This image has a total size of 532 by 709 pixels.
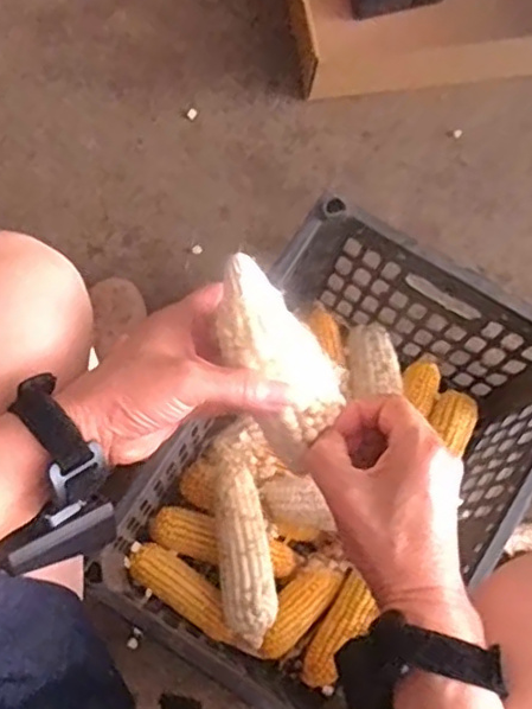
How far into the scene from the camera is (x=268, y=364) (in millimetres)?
421

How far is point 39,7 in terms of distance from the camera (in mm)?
1065

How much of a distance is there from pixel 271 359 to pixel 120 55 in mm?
794

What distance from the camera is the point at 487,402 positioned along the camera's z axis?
37.27 inches

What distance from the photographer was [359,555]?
1.328ft

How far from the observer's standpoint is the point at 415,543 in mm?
399

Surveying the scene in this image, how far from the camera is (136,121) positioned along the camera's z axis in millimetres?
1034

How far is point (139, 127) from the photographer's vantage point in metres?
1.031

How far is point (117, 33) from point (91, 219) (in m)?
0.283

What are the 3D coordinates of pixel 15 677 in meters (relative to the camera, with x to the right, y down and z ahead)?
(-0.148, 0.191, 0.413)

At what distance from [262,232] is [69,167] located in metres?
0.275

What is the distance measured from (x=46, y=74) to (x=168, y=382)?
0.790m

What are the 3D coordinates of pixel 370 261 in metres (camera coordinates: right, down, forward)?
(0.103, -0.091, 0.792)

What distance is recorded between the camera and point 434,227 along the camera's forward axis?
1.030 metres

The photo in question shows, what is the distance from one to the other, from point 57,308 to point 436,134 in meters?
0.764

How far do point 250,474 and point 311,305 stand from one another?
22.1 cm

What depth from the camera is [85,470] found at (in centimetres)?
38.4

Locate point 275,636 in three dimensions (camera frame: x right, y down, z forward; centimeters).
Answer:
(0.8, 30.2, 77.5)
